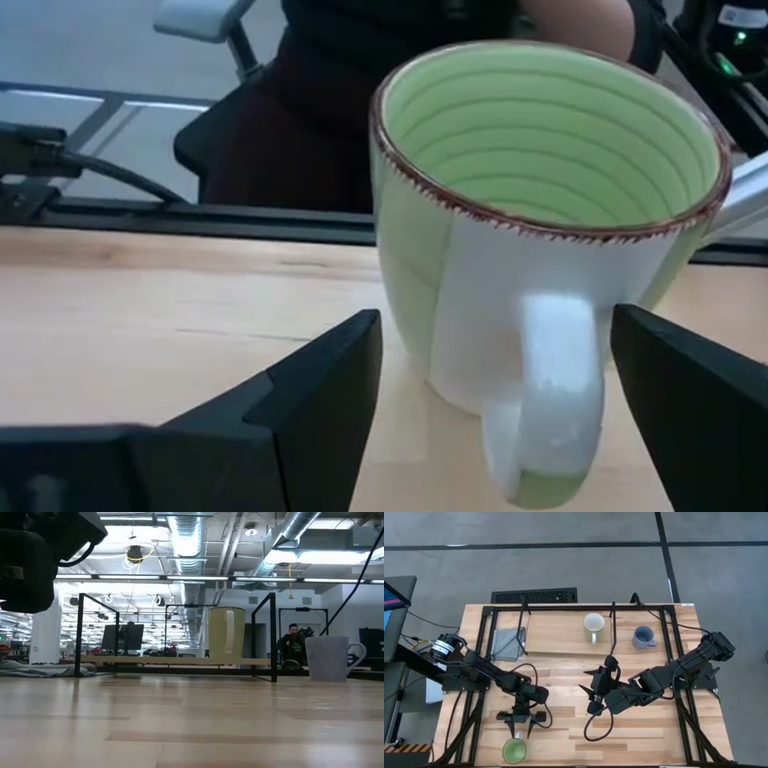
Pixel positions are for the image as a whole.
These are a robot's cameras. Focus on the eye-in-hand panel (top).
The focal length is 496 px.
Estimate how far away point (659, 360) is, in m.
0.086
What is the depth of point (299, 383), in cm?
7.0
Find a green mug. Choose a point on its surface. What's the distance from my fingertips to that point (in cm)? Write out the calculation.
Where the fingertips would meet: at (496, 329), depth ≈ 11.0 cm
Green mug: at (544, 238), depth ≈ 10.3 cm
Ahead = object depth − fingertip depth = 10.3 − 11.0 = -0.7 cm
Right of the fingertips ≈ 0.9 cm
Down from the fingertips ≈ -2.0 cm
Distance = √(ahead² + right² + down²) = √((-0.7)² + 0.9² + (-2.0)²) = 2.3 cm
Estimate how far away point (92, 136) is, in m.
1.643
